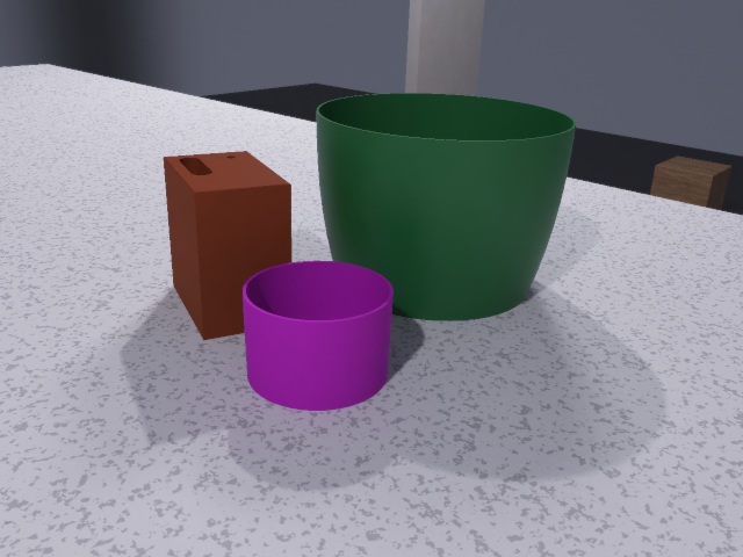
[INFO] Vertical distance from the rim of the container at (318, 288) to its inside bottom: 3.9 centimeters
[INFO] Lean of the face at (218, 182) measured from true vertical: 90 deg
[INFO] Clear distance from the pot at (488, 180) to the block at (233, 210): 2.9 centimeters
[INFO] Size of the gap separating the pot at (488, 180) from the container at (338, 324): 3.0 centimeters
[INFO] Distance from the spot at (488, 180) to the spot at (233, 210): 12.0 centimeters
